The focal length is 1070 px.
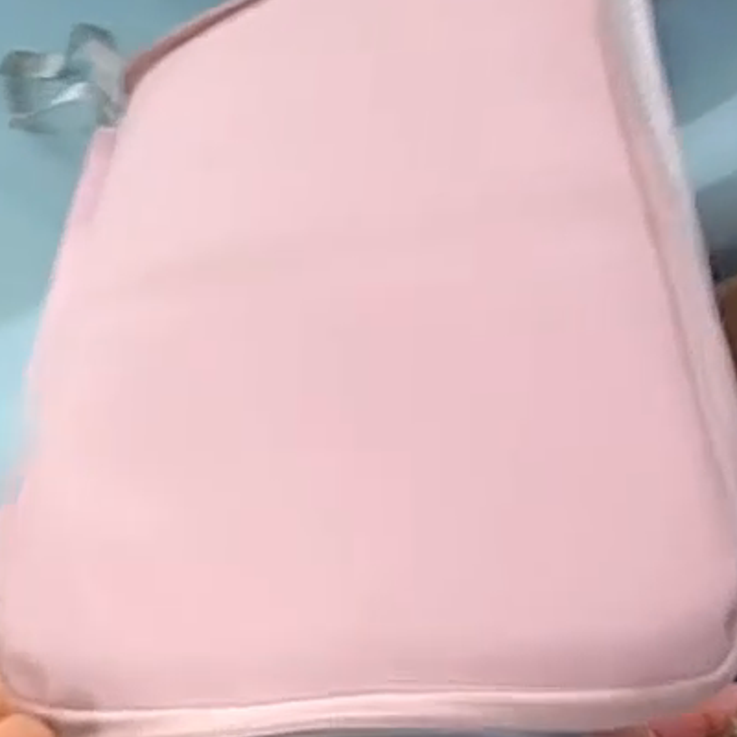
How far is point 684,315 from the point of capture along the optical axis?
0.309 metres

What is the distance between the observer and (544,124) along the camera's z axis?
1.126 feet

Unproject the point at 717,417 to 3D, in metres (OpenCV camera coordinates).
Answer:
(0.088, 0.013, 0.295)

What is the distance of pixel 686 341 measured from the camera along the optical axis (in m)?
0.306

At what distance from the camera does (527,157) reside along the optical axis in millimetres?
344

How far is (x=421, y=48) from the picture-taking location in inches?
14.66

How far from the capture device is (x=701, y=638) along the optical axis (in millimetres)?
277

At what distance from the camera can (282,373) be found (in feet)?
1.187

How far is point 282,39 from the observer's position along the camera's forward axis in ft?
1.329

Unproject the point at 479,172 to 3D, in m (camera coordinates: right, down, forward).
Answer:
(0.034, -0.063, 0.351)

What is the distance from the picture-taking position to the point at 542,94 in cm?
34.7

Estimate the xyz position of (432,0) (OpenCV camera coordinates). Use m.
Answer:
(0.020, -0.128, 0.377)
